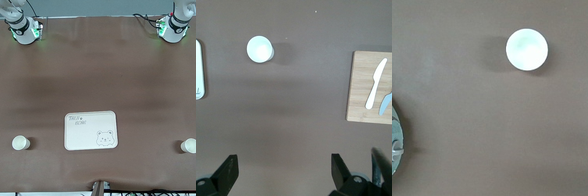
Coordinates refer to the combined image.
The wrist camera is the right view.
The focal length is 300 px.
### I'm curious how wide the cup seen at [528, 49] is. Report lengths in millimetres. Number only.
79

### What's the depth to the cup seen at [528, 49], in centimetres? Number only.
57.6

